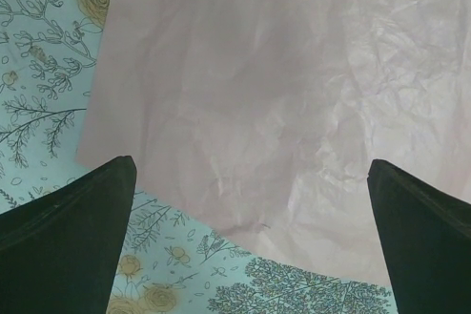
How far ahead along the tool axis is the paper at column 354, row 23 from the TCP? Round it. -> 12 centimetres.
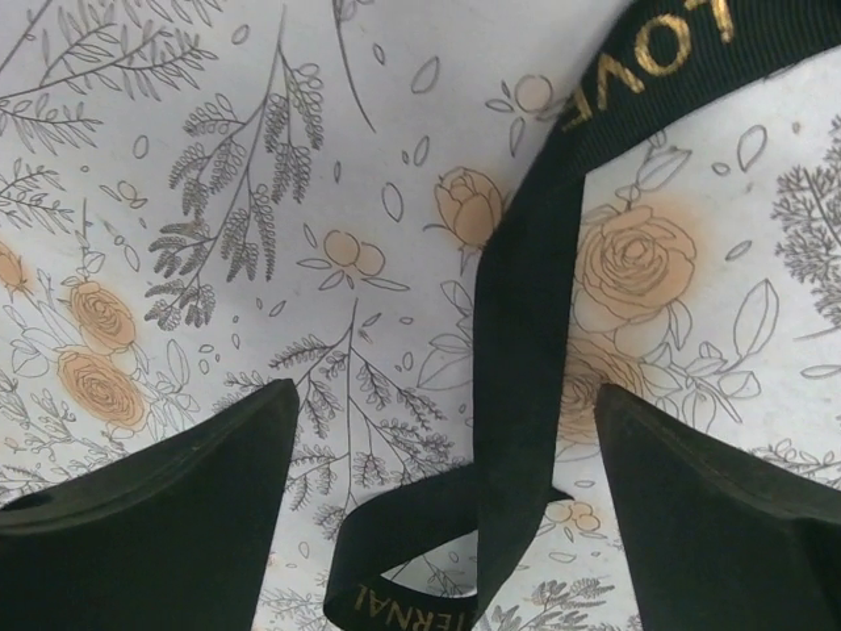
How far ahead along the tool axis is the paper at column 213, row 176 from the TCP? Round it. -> 4 centimetres.
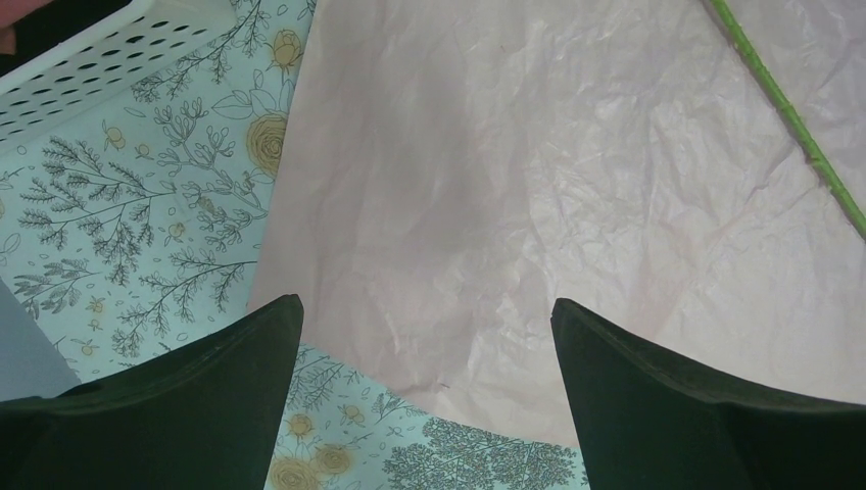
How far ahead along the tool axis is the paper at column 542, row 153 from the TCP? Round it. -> 12 centimetres.
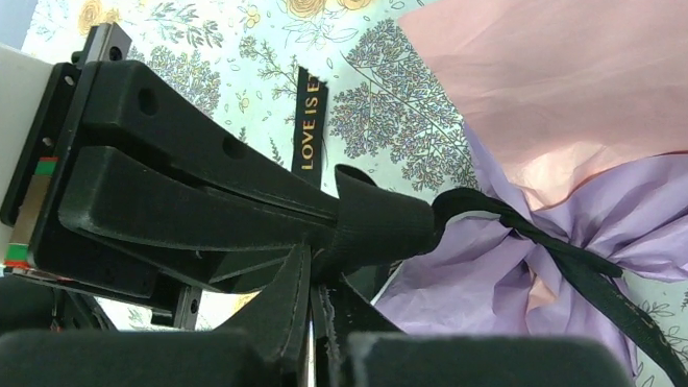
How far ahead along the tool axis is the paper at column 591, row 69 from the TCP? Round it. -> 3 centimetres.
